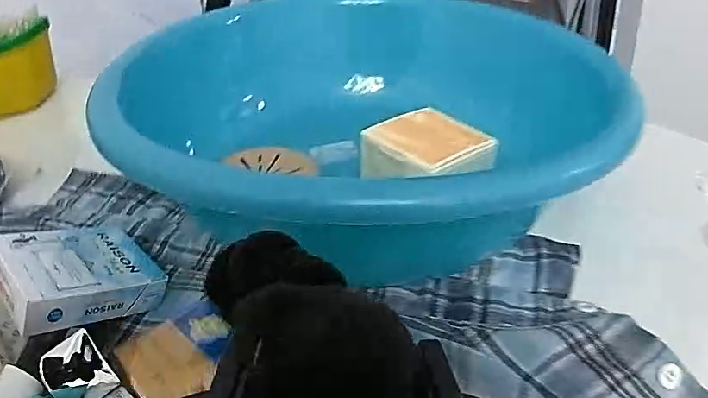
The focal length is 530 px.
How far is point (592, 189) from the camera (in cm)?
34.8
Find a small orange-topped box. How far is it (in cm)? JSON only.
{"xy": [418, 143], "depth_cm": 28.8}
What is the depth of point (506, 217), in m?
0.24
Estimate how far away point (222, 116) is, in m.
0.41
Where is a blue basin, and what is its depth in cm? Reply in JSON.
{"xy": [298, 73], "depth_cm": 44.1}
